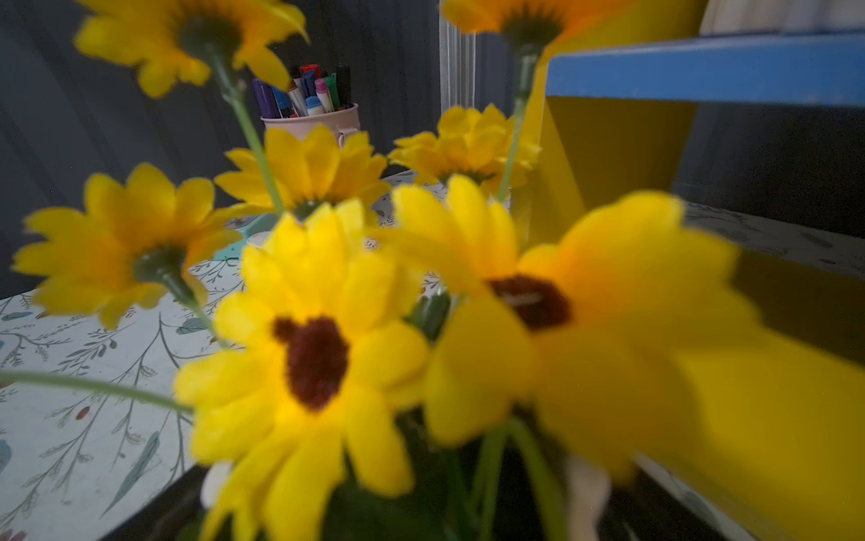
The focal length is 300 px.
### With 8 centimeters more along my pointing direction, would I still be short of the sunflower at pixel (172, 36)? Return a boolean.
false

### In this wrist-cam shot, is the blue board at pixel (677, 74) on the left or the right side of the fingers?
Right, that's it.

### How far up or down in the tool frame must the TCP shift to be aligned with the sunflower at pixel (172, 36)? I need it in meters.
Shift 0.103 meters up.

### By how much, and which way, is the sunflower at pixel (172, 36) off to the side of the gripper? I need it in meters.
About 0.066 meters left.

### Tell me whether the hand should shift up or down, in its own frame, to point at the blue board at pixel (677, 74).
Move up.

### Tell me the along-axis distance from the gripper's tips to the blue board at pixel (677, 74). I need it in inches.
About 2.2 inches along the axis.

